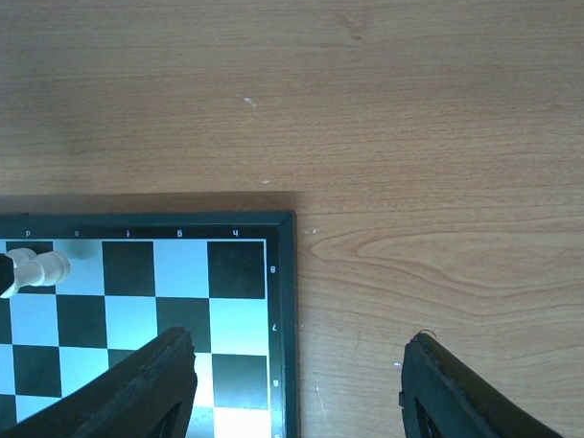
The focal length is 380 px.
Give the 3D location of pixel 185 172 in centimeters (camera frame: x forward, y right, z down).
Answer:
(22.2, -6.3, -2.7)

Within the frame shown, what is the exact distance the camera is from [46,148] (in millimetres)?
235

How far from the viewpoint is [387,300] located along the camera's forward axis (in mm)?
209

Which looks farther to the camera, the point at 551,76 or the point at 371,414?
the point at 371,414

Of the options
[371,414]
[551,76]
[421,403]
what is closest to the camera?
[421,403]

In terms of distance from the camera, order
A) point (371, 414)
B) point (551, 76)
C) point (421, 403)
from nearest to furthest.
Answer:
point (421, 403) < point (551, 76) < point (371, 414)

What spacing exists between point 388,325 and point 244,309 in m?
0.081

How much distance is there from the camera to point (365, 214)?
208mm

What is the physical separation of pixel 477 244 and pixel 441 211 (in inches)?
1.03

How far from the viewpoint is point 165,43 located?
0.717ft

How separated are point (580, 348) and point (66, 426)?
0.778 ft

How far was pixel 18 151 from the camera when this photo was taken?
0.780 feet

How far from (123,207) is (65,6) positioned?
0.126 meters

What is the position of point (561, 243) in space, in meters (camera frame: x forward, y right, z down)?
(0.193, 0.142, 0.013)

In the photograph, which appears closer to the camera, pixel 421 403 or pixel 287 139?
pixel 421 403

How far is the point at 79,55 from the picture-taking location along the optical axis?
8.95 inches

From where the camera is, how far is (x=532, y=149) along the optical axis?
192 mm

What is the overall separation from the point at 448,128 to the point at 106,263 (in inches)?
8.01

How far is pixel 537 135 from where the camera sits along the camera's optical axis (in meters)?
0.192

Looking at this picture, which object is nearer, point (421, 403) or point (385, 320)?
point (421, 403)

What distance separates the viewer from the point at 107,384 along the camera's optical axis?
62mm

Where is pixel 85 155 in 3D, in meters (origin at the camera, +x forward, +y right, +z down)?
(0.231, -0.127, -0.039)

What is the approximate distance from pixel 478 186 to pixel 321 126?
0.090m
